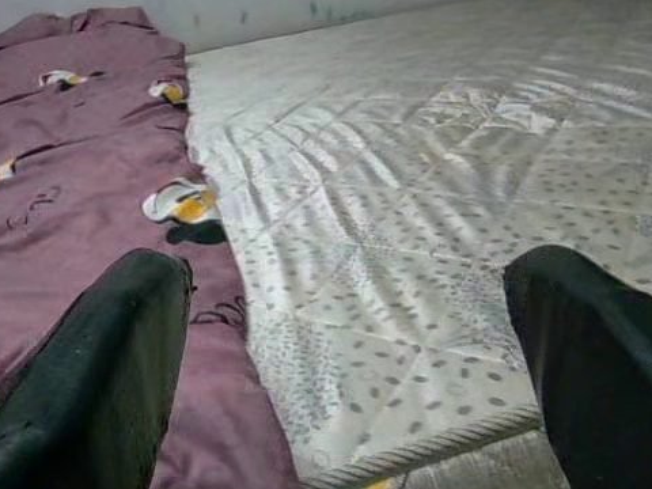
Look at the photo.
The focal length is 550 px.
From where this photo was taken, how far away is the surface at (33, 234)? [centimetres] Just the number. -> 49.9
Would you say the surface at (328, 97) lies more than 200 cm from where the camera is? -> nope
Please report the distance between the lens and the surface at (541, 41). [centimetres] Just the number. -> 96.9
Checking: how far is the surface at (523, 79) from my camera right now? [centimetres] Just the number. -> 77.9
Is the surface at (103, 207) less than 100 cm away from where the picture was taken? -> yep
